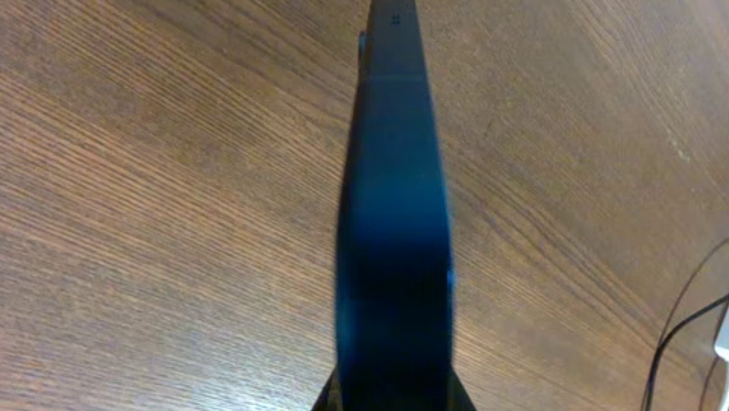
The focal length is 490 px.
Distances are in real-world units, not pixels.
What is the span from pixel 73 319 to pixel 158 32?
12.5cm

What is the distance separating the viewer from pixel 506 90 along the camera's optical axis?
0.314 metres

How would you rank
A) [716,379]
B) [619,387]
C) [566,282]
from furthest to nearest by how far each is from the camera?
[716,379] → [619,387] → [566,282]

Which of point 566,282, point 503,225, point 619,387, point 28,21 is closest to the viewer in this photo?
point 28,21

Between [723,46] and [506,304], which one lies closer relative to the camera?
[506,304]

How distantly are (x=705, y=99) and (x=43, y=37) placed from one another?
0.512m

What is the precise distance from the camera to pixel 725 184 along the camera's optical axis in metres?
0.484

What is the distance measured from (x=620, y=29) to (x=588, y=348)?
25.9 centimetres

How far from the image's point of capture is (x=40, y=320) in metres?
0.208

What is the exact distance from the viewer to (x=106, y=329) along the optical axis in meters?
0.220

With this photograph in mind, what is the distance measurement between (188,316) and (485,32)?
9.11 inches

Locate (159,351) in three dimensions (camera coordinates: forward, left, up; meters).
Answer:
(0.232, 0.093, -0.066)

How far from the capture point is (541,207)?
346mm

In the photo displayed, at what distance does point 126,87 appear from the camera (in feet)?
0.687

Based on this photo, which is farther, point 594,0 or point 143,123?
point 594,0

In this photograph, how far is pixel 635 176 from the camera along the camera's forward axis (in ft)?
1.312

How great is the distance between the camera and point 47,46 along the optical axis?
195mm

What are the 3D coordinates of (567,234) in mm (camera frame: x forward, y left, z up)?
(365, -155, -22)

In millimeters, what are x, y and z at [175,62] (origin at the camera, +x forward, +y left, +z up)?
(217, 81, 62)

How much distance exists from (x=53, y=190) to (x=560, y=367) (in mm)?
359

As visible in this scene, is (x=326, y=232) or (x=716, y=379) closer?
(x=326, y=232)

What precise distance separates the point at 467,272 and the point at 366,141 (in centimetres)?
26.7

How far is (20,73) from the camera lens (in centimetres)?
19.2
